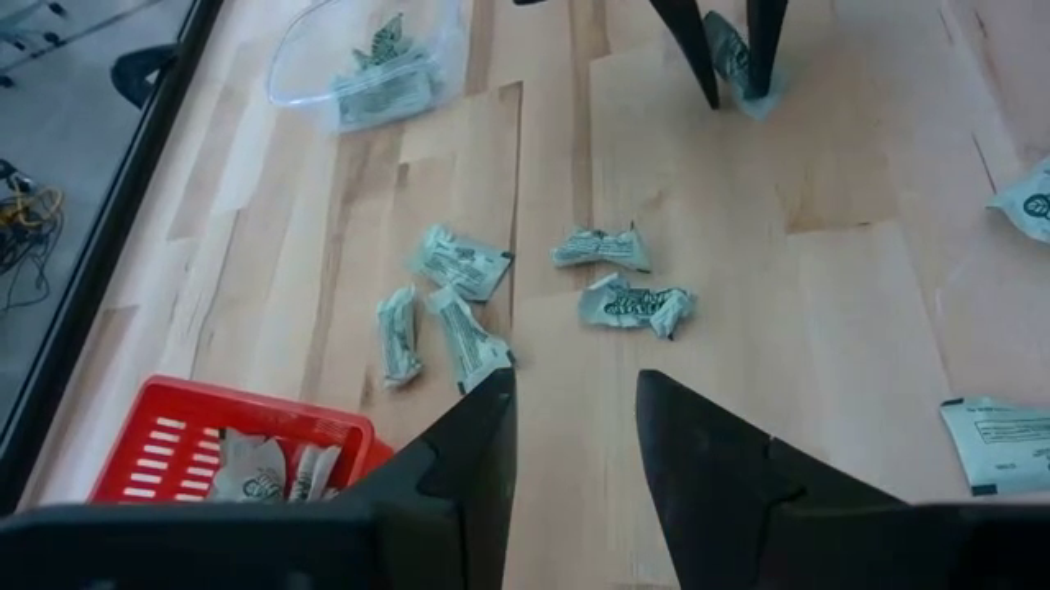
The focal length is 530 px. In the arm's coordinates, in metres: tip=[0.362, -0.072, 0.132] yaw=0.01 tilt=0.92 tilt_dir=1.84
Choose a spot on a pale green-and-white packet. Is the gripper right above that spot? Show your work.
Pale green-and-white packet: pixel (402, 366)
Going straight down, the gripper lands at: (656, 498)
Offset right in the picture ≈ -0.119 m
Offset up in the picture ≈ 0.069 m
Picture right, in the arm's axes = (cos(yaw), sin(yaw)) = (cos(0.01), sin(0.01)) = (1.000, 0.010)
Picture up, in the arm's axes = (-sin(yaw), cos(yaw)) = (-0.010, 1.000)
Move = offset right · picture right + offset up · picture up = -0.119 · (1.000, 0.010) + 0.069 · (-0.010, 1.000) = (-0.120, 0.068) m
Target = tip + move = (0.362, -0.072) + (-0.120, 0.068) = (0.242, -0.004) m
Length of the move = √((-0.120)² + 0.068²) = 0.138 m
Lined up (within 0.02 m)? 0.138 ≥ 0.02, so no
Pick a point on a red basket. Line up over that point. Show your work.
Red basket: pixel (161, 464)
Going straight down, the gripper lands at: (656, 498)
Offset right in the picture ≈ -0.245 m
Offset up in the picture ≈ 0.024 m
Picture right, in the arm's axes = (cos(yaw), sin(yaw)) = (cos(0.01), sin(0.01)) = (1.000, 0.010)
Picture up, in the arm's axes = (-sin(yaw), cos(yaw)) = (-0.010, 1.000)
Move = offset right · picture right + offset up · picture up = -0.245 · (1.000, 0.010) + 0.024 · (-0.010, 1.000) = (-0.245, 0.022) m
Target = tip + move = (0.362, -0.072) + (-0.245, 0.022) = (0.117, -0.050) m
Length of the move = √((-0.245)² + 0.022²) = 0.246 m
Already lined up (within 0.02 m)? 0.246 ≥ 0.02, so no
